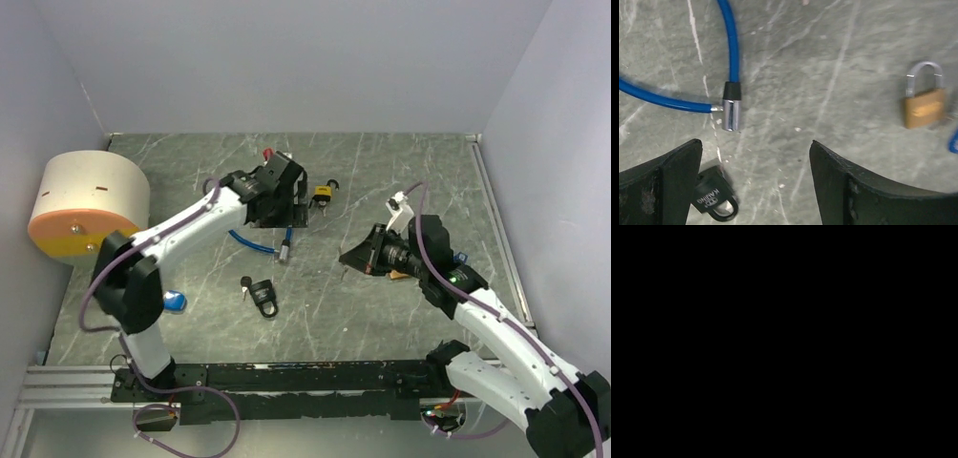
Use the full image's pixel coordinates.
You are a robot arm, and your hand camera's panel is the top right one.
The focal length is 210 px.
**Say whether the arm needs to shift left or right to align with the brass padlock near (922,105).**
Right.

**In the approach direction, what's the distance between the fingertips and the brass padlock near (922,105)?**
5.6 inches.

